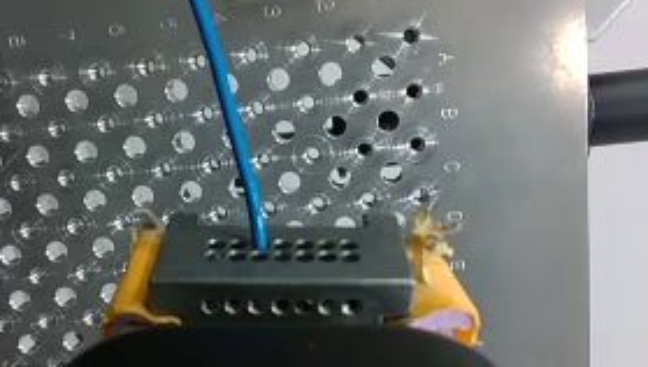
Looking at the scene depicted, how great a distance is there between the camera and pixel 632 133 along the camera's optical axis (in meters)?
0.304

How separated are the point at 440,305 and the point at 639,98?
8.96 inches

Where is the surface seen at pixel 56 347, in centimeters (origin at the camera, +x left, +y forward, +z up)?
(11.7, 29.6, -7.1)

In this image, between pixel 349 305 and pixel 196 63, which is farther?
pixel 196 63

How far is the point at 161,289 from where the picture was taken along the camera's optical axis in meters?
0.109

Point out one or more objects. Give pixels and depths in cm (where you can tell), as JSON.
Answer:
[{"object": "blue cable", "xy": [219, 77]}, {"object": "black connector", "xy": [277, 277], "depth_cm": 10.9}]

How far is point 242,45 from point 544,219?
143 mm

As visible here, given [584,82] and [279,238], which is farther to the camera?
[584,82]

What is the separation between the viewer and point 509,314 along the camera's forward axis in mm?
305

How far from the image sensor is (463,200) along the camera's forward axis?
0.297 meters

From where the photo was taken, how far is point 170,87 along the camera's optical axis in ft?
0.914

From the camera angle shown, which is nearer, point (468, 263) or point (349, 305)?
point (349, 305)

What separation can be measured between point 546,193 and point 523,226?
0.016m

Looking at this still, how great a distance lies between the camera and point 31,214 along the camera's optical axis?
0.944 feet

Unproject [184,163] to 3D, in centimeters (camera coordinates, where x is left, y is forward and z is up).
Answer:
(5.7, 28.4, 0.8)

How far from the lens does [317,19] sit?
10.92 inches

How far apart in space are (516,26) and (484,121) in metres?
0.038

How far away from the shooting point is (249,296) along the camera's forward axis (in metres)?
0.110
